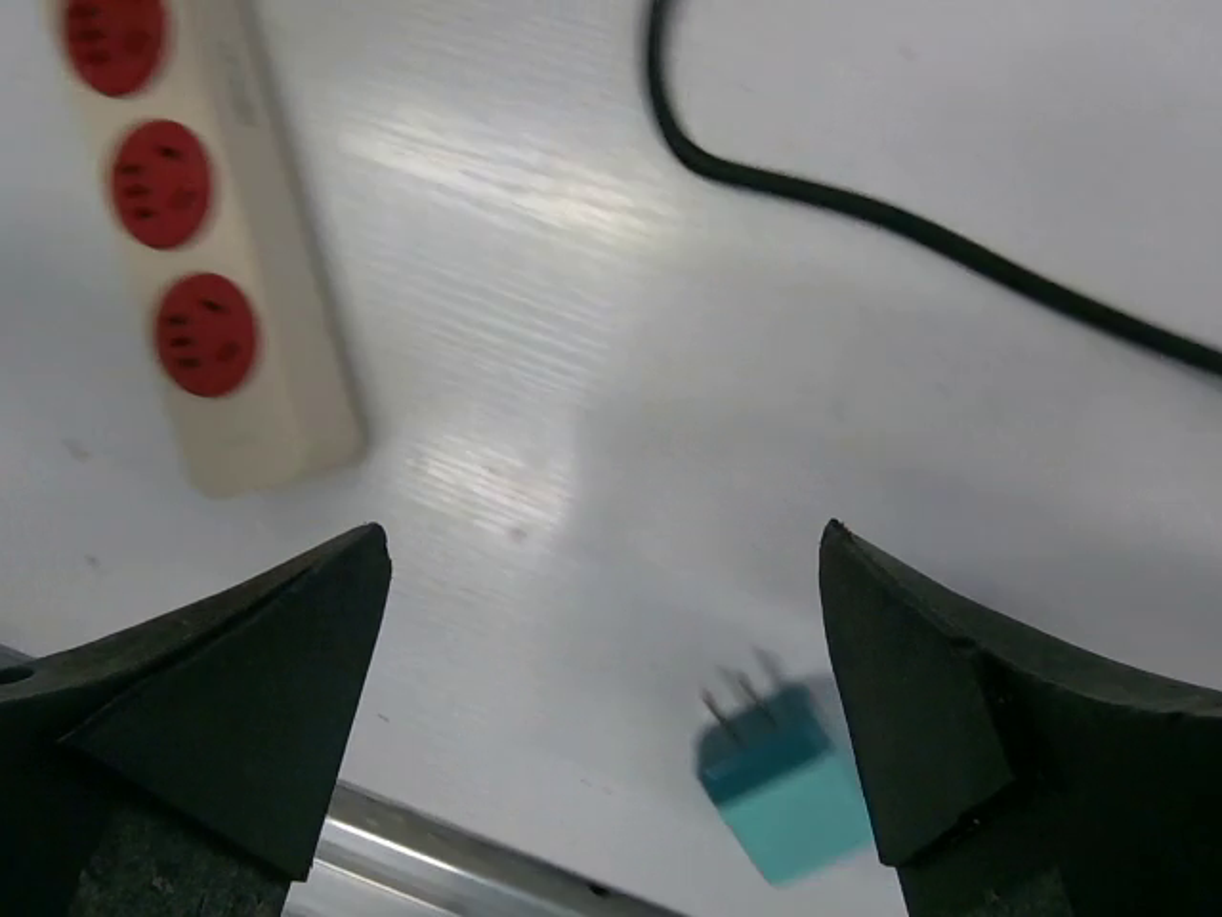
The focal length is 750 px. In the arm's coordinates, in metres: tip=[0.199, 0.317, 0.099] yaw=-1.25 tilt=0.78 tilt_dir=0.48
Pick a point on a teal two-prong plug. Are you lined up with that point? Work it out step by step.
Teal two-prong plug: pixel (787, 793)
Where the gripper would land if lowered vertically: (657, 482)
Gap right in the picture ~ 0.042 m
Gap up in the picture ~ -0.087 m
Picture right, in the arm's axes = (cos(yaw), sin(yaw)) = (cos(-1.25), sin(-1.25)) = (0.315, -0.949)
Picture up, in the arm's axes = (-sin(yaw), cos(yaw)) = (0.949, 0.315)
Move = gap right * picture right + gap up * picture up = 0.042 * (0.315, -0.949) + (-0.087) * (0.949, 0.315) = (-0.069, -0.067) m
New position = tip + move = (0.199, 0.317) + (-0.069, -0.067) = (0.130, 0.250) m
Length of the move = sqrt((-0.069)**2 + (-0.067)**2) = 0.096 m
Lined up (within 0.02 m)? 0.096 >= 0.02, so no
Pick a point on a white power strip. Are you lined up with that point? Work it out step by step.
White power strip: pixel (167, 75)
Where the gripper would land if lowered vertically: (657, 482)
Gap right in the picture ~ -0.138 m
Gap up in the picture ~ 0.120 m
Picture right, in the arm's axes = (cos(yaw), sin(yaw)) = (cos(-1.25), sin(-1.25)) = (0.315, -0.949)
Picture up, in the arm's axes = (-sin(yaw), cos(yaw)) = (0.949, 0.315)
Move = gap right * picture right + gap up * picture up = -0.138 * (0.315, -0.949) + 0.120 * (0.949, 0.315) = (0.070, 0.169) m
New position = tip + move = (0.199, 0.317) + (0.070, 0.169) = (0.269, 0.486) m
Length of the move = sqrt(0.070**2 + 0.169**2) = 0.183 m
Lined up (within 0.02 m)? 0.183 >= 0.02, so no
